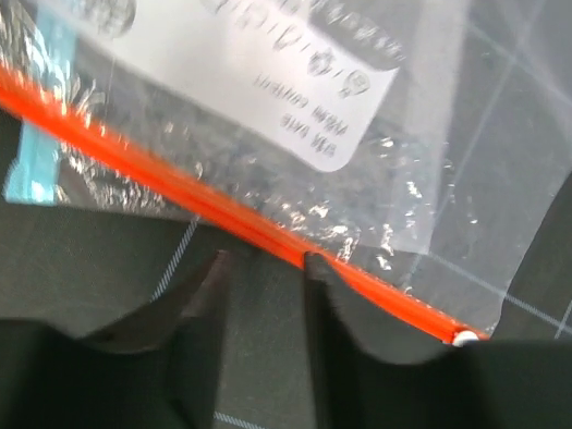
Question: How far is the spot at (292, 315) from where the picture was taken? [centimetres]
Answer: 19.1 cm.

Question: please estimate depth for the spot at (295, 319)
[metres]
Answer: Somewhere near 0.192 m.

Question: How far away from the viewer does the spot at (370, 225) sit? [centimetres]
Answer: 19.8 cm from the camera.

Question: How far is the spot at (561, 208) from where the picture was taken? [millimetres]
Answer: I'd estimate 233 mm.

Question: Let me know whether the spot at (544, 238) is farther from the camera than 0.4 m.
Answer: No.

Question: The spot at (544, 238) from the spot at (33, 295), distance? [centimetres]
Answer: roughly 24.6 cm

